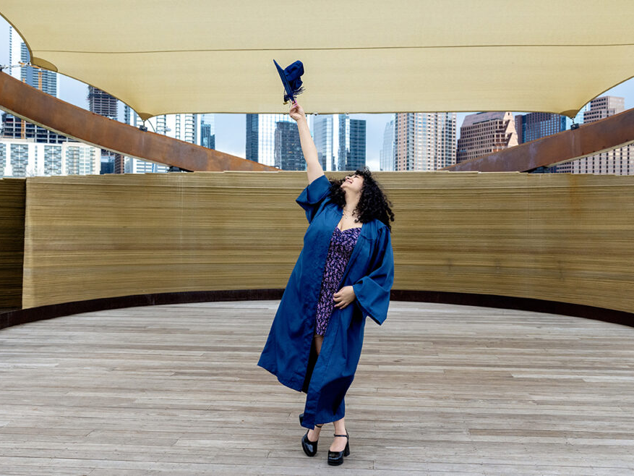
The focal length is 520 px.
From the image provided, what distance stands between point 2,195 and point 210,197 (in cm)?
224

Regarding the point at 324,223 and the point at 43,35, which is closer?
the point at 324,223

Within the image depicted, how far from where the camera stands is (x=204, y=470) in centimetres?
209

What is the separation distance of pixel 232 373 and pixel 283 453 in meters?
1.30

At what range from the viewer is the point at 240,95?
20.5ft

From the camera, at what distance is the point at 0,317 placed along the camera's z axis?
478cm

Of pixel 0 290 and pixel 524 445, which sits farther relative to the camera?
pixel 0 290

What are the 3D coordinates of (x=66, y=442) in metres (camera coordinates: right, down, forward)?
(-1.12, 0.91, 2.35)

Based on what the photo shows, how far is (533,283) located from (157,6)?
16.1 ft

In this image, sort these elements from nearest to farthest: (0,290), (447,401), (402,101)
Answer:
(447,401) < (0,290) < (402,101)

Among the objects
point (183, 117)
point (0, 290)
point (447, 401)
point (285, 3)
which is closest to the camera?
point (447, 401)

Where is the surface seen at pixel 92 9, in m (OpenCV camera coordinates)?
(-1.83, -1.86, 4.28)

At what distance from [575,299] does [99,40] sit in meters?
5.60

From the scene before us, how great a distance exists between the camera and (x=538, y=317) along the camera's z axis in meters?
5.72

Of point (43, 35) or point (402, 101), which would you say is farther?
point (402, 101)

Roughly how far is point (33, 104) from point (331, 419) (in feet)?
15.0

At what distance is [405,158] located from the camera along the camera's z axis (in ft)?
28.8

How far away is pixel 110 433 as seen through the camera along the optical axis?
96.8 inches

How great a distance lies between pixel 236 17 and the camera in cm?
443

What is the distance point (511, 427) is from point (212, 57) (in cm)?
435

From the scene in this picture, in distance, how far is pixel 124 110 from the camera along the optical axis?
672 cm

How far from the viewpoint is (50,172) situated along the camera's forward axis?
17.5 feet

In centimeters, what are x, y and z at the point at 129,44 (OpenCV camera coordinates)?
(-176, -182, 494)
